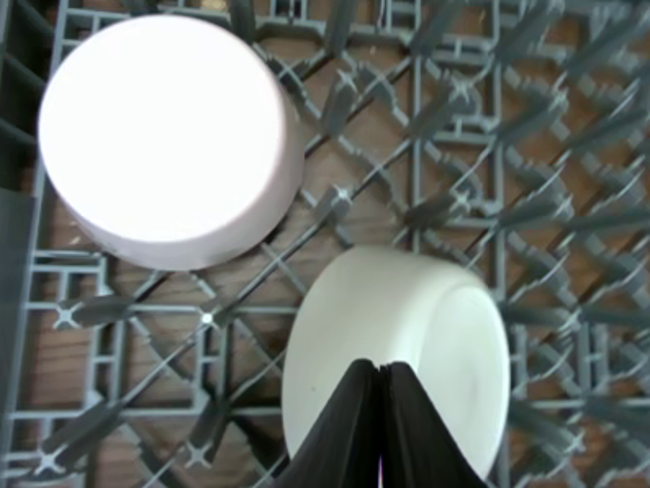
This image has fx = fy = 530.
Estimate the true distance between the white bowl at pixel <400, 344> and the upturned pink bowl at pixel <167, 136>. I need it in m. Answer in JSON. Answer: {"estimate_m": 0.123}
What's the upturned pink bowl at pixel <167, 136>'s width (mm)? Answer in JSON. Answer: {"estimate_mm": 97}
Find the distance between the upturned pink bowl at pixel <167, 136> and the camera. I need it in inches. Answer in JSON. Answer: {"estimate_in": 8.4}
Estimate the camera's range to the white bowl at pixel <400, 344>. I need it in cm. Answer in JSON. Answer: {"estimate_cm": 19.0}
